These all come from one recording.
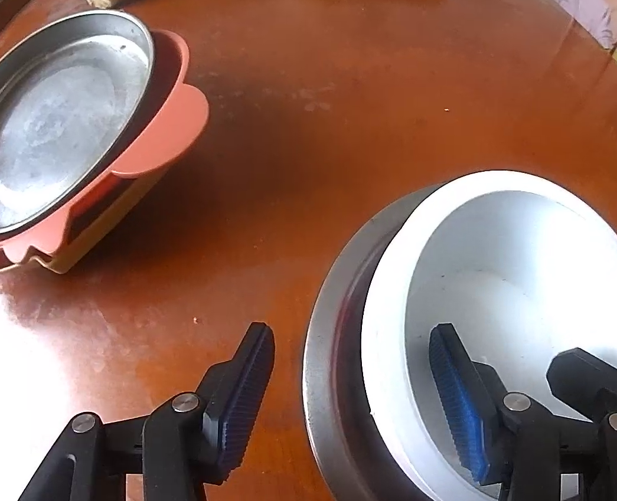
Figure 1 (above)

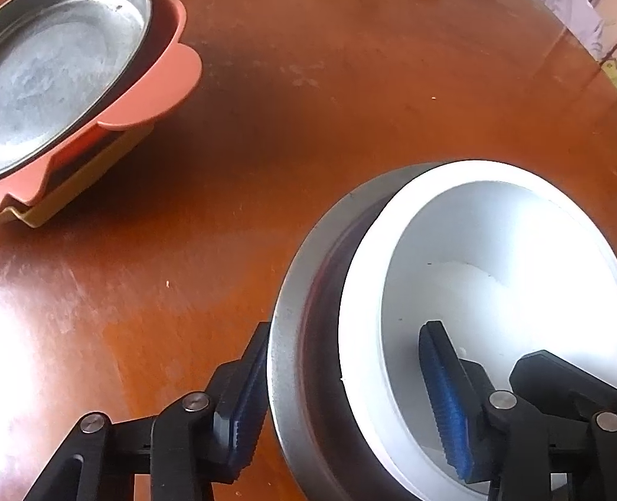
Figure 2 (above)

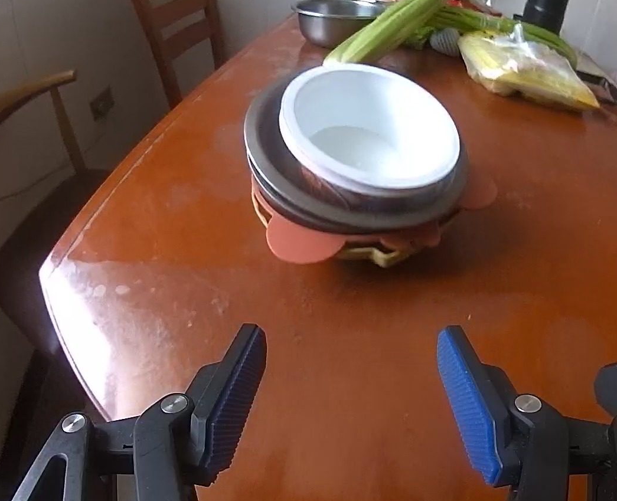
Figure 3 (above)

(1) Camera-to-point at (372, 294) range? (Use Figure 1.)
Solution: 0.084 meters
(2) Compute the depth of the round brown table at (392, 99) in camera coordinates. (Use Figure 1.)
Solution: 0.214 meters
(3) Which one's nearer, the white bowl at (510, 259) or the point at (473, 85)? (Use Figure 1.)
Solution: the white bowl at (510, 259)
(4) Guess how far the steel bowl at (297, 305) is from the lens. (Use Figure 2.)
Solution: 0.094 meters
